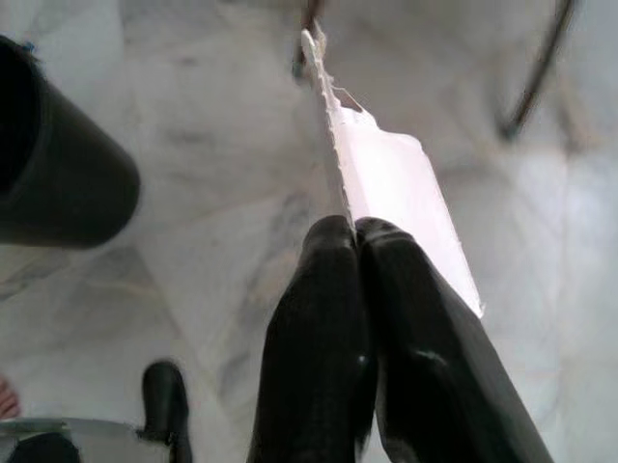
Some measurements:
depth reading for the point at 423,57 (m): 0.81
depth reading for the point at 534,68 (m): 0.75
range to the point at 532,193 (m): 0.66
